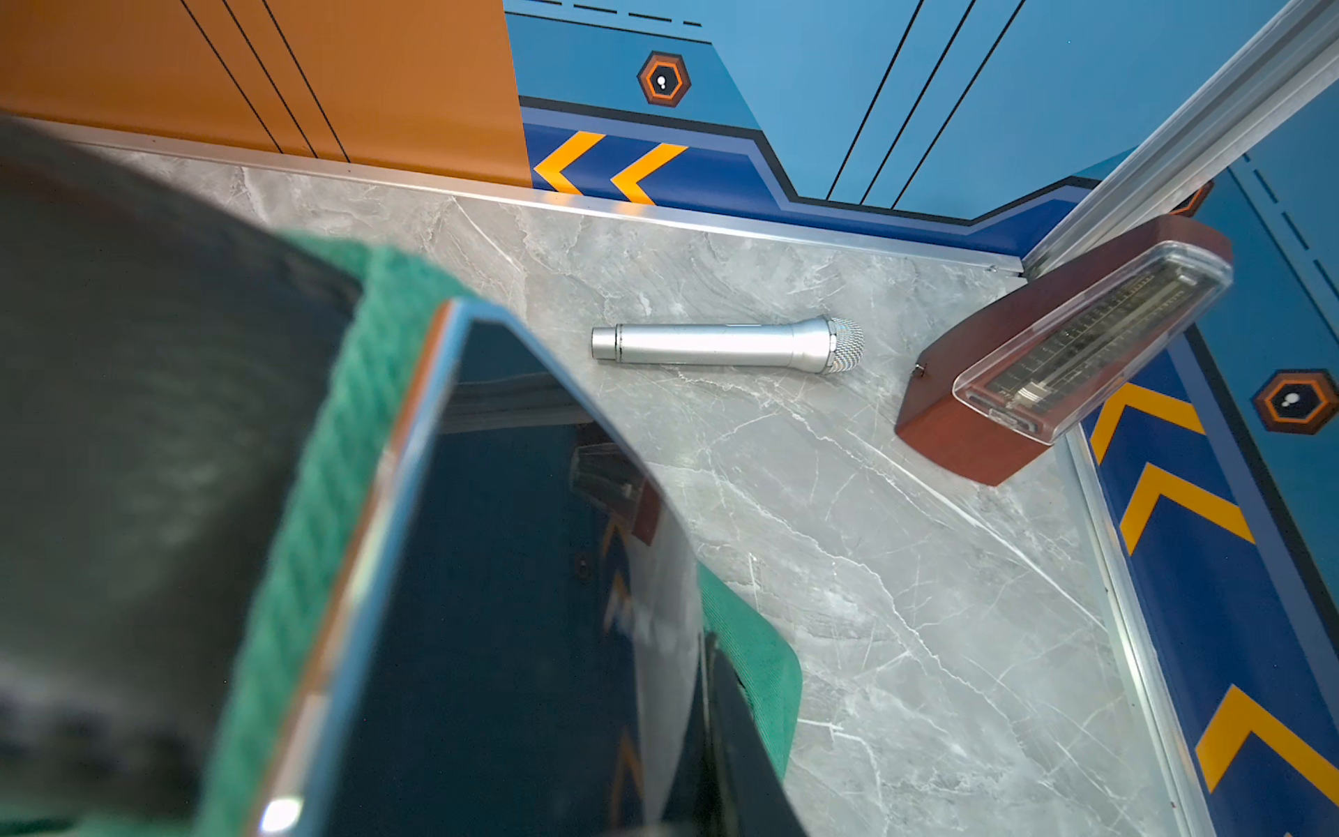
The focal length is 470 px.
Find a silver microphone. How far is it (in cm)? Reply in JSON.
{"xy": [820, 344], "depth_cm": 39.9}
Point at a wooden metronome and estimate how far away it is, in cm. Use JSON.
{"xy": [1048, 350], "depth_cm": 31.2}
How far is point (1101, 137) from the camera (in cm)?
43.1
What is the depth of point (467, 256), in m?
0.454
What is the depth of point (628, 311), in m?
0.445
